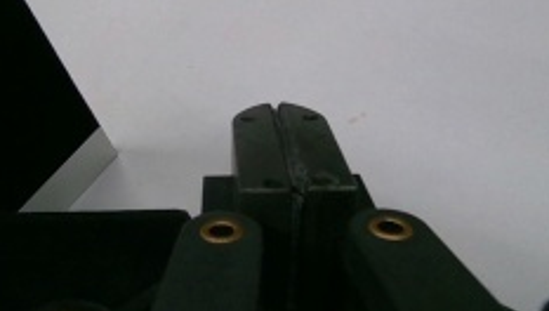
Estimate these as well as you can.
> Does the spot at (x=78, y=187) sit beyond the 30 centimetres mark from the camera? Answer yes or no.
no
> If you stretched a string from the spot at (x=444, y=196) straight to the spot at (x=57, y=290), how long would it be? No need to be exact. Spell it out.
fifteen centimetres
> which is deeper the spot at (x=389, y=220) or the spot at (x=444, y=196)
the spot at (x=444, y=196)
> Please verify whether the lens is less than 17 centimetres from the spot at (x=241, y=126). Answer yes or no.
yes
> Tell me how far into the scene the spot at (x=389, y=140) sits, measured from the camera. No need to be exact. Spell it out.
twenty-two centimetres
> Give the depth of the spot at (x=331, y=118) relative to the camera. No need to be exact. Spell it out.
twenty-three centimetres
